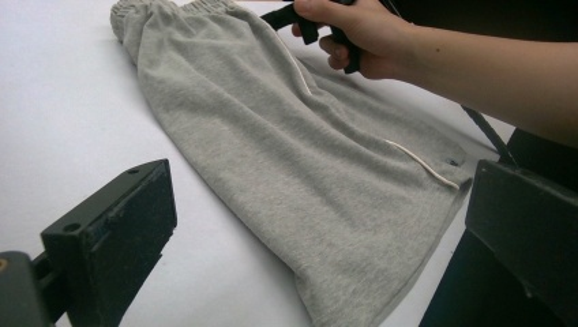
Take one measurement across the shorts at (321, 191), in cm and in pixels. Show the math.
Real size ≈ 27.8 cm
Edges: (139, 86), (430, 254)
Size in pixels = √((430 − 139)² + (254 − 86)²) = 336 px
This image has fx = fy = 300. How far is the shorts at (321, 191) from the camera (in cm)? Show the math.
Depth = focal length × real size ÷ size in pixels = 300 × 27.8 ÷ 336 = 24.8 cm
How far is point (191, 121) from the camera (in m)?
0.25
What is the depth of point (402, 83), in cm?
46.6
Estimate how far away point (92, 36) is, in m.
0.31
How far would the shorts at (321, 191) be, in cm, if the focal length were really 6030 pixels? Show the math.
Depth = focal length × real size ÷ size in pixels = 6030 × 27.8 ÷ 336 = 498.9 cm
